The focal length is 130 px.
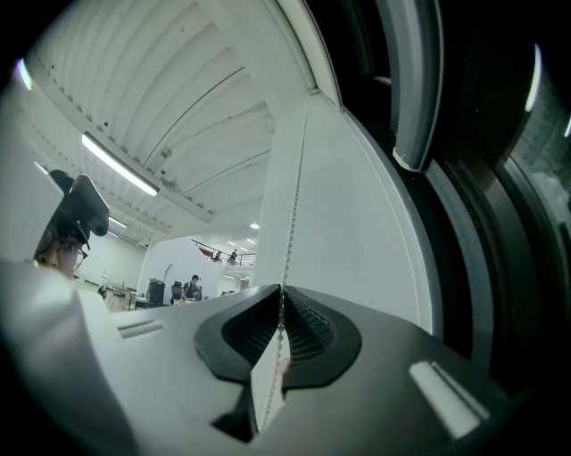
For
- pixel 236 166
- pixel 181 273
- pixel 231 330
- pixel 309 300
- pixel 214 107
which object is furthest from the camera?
pixel 181 273

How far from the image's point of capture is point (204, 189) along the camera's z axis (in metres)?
1.612

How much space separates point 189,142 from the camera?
100.7cm

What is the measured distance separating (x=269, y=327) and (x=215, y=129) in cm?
134.1

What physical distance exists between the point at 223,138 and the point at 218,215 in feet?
4.483

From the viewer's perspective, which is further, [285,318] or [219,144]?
[219,144]

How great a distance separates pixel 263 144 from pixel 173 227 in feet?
9.459

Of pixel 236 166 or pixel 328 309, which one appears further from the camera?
pixel 236 166

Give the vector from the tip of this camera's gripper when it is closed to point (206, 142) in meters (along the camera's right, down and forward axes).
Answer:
(-0.719, -0.800, 0.918)

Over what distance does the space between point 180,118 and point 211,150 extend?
40.3 cm

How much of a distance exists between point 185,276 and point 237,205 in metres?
3.497

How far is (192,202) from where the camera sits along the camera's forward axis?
1816 millimetres

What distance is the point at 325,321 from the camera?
6.0 cm

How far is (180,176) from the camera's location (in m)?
1.384

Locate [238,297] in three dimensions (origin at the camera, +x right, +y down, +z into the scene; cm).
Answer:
(-3.1, 4.9, 8.0)

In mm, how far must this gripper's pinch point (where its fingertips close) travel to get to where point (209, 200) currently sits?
2097

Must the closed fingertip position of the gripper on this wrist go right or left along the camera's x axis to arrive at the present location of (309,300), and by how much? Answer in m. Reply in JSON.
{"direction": "right", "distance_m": 0.022}

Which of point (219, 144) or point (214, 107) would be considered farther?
point (219, 144)

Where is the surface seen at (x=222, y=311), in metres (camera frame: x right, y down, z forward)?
(-0.035, 0.049, 0.062)

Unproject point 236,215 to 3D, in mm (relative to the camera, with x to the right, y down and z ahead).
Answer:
(-732, -106, 1958)

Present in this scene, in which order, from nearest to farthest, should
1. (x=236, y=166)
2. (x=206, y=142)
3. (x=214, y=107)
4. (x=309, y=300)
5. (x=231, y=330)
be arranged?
(x=231, y=330)
(x=309, y=300)
(x=214, y=107)
(x=206, y=142)
(x=236, y=166)

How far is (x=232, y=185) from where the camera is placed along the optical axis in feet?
5.128

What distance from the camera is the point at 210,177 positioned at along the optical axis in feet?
4.703

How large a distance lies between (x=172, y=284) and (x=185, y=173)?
12.258 ft

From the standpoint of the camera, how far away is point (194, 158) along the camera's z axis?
1172mm

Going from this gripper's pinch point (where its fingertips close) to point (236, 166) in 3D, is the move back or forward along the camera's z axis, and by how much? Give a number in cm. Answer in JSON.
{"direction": "forward", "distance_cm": 120.8}

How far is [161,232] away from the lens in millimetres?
2463
